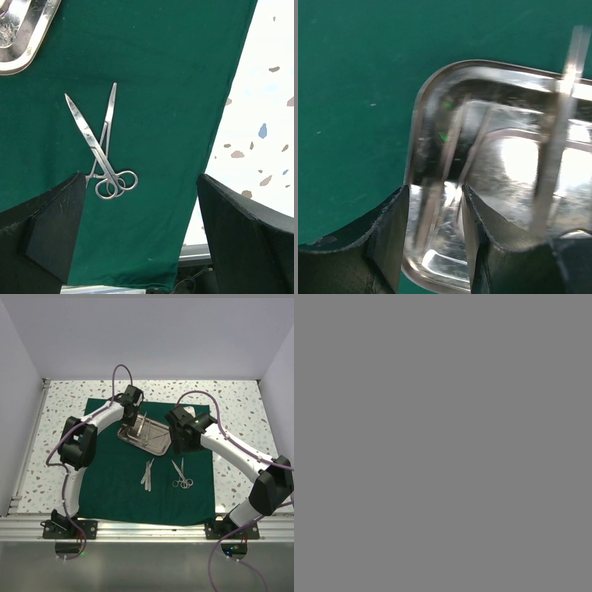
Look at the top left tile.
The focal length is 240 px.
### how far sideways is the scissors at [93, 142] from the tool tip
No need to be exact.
left: 5 cm

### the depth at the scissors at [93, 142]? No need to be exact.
27 cm

